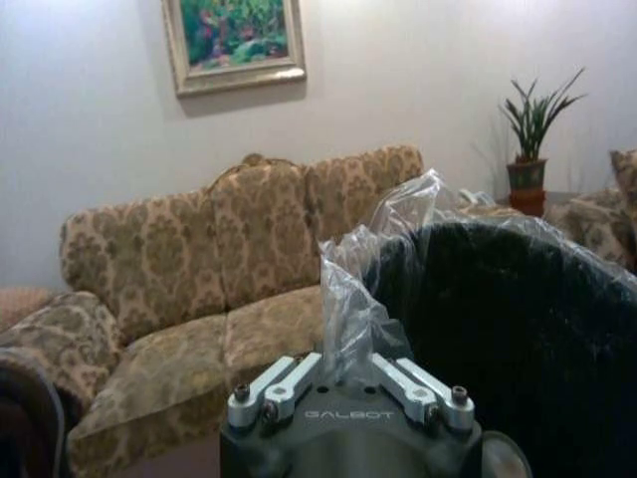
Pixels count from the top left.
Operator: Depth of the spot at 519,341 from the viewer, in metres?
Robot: I'd say 0.312 metres.
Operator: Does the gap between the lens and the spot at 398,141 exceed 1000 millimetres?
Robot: yep
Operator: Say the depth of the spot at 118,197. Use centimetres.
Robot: Estimated at 186.9 centimetres.
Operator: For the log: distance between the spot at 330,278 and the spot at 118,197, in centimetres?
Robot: I'd say 201.2 centimetres.
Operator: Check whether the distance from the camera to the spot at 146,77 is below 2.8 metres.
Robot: yep
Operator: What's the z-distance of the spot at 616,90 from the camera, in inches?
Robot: It's roughly 110.0 inches from the lens.
